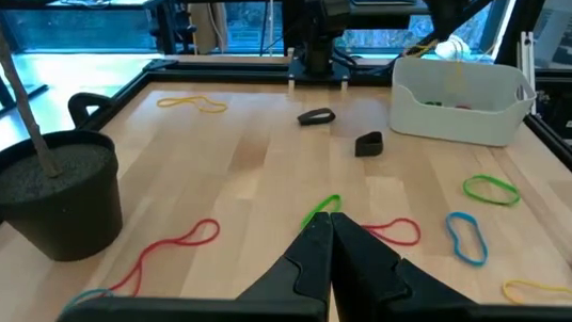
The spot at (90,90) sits 113 inches from the camera.
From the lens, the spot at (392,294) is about 2 inches away.
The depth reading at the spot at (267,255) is 14 inches.
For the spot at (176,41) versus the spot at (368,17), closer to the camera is the spot at (368,17).
